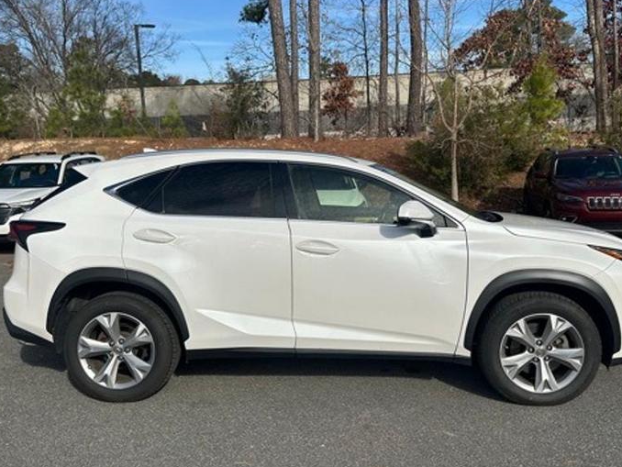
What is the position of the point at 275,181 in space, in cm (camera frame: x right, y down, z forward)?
(-24, -36, 391)

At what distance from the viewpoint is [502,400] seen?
3798 millimetres

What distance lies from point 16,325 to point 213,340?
4.69 feet

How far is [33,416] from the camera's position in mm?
3764

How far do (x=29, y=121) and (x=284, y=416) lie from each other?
28173 millimetres

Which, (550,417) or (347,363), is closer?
(550,417)

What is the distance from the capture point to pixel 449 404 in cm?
378

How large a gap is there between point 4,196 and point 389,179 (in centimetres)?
807

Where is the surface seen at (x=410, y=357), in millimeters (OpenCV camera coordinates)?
(671, 833, 3775)

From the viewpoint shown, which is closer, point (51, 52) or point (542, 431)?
point (542, 431)

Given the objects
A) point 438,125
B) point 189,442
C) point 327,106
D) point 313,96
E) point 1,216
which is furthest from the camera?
point 327,106

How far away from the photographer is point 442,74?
1167 centimetres

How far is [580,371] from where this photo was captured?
3.66m

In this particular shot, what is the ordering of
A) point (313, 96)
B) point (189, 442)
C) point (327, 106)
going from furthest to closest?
point (327, 106), point (313, 96), point (189, 442)

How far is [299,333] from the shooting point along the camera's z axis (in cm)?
377

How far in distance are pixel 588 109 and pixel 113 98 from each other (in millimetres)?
26389

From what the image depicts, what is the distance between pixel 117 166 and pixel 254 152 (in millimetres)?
983

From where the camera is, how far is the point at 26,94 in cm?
2868

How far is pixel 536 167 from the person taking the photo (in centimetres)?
1151

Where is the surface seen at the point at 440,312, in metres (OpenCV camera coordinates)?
(0.85, 0.52, 3.67)

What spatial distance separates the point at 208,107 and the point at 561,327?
2457cm

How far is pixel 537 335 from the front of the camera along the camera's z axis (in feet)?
12.2

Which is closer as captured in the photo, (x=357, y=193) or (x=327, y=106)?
(x=357, y=193)
